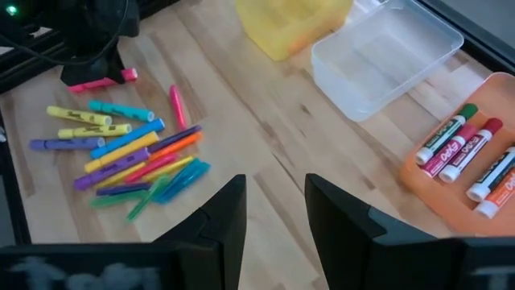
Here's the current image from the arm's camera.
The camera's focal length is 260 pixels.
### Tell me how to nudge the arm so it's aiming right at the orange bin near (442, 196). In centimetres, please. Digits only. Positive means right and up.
20.0, -10.3

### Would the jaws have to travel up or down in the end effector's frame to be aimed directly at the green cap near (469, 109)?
down

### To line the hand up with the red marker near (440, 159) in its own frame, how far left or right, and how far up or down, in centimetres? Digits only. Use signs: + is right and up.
23.3, -8.6

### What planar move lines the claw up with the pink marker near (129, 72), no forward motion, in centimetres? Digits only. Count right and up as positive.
-23.5, 0.9

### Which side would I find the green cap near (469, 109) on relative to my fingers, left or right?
right

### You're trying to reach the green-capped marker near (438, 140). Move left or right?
right

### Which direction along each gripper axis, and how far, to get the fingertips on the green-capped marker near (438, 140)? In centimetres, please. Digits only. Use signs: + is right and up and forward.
23.8, -6.5, 23.8

